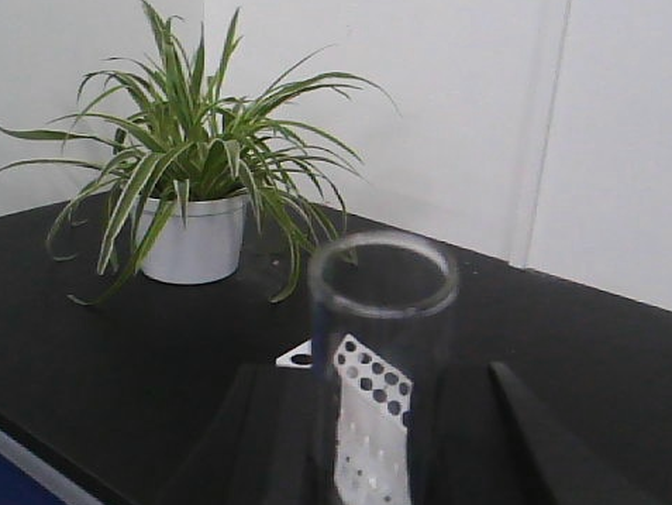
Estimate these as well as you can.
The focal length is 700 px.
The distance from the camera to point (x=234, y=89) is 1.40 m.
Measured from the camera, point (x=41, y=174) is 1.21 m away.
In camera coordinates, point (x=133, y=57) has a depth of 1.29 m.
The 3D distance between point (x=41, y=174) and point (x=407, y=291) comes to 1.23 m.
